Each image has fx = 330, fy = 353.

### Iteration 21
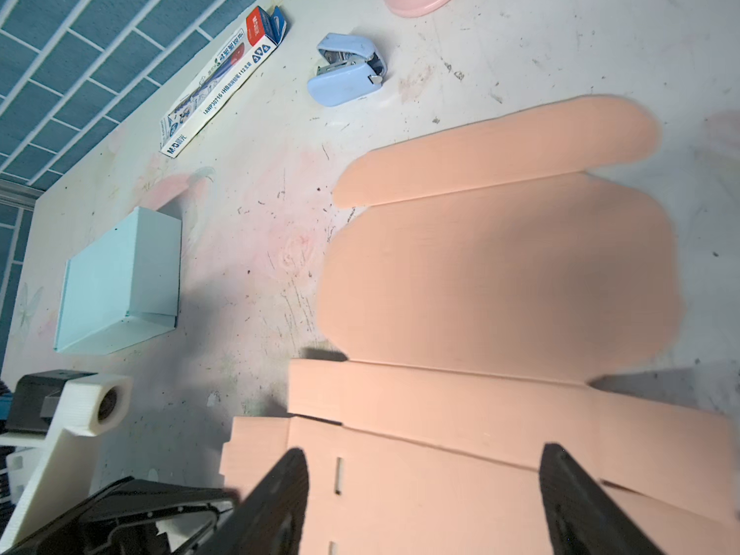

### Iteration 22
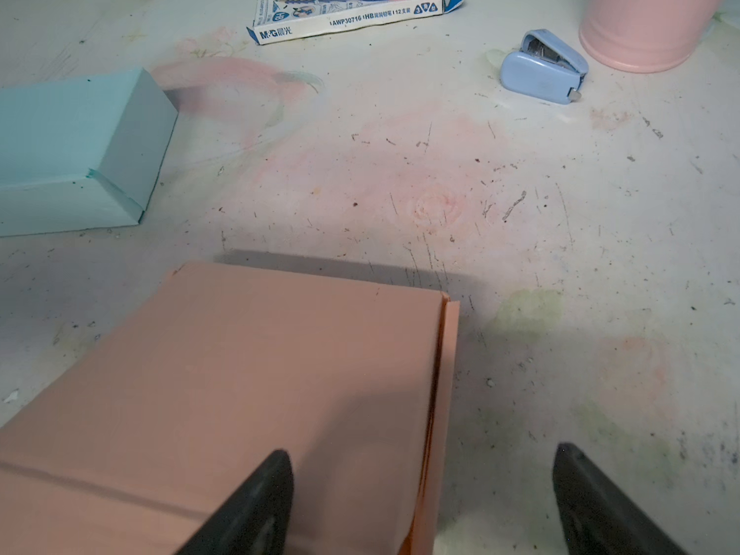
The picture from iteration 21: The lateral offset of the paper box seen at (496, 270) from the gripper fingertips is 4.6 centimetres right.
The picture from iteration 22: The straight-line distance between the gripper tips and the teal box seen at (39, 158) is 31.4 centimetres.
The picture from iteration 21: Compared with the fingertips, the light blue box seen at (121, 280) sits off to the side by 28.4 centimetres left.
